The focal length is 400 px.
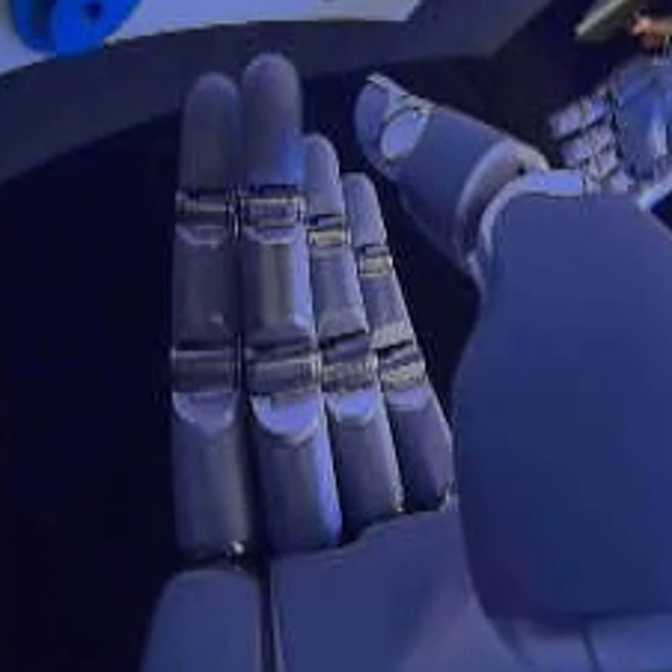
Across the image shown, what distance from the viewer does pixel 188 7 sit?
194mm

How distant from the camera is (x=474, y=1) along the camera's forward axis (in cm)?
40.2

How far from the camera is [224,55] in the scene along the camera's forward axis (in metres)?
0.266

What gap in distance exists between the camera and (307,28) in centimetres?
29.3

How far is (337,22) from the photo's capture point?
30.8cm
